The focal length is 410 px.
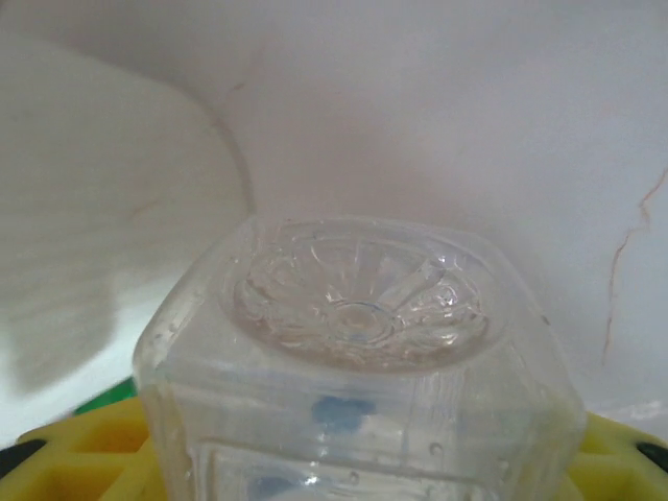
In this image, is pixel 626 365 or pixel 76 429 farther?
pixel 626 365

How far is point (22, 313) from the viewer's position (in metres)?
0.16

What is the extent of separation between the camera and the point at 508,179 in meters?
0.22

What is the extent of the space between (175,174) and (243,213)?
0.213ft

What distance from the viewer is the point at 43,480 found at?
5.5 cm

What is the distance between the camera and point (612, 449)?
0.214ft

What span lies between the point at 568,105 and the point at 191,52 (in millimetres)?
256

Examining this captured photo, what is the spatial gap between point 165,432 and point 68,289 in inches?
5.43

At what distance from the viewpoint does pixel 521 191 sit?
220 mm

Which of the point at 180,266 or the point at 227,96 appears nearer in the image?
the point at 180,266

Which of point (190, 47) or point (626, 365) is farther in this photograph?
point (190, 47)

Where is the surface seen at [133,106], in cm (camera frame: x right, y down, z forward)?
(-11.1, -8.0, 22.6)

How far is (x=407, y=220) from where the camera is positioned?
9.90 inches

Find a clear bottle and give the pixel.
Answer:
(360, 346)

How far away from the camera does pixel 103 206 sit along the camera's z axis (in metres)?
0.19

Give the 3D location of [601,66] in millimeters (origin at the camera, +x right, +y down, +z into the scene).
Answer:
(130, -89, 196)

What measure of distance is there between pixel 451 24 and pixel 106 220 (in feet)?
0.68

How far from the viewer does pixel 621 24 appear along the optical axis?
7.51 inches
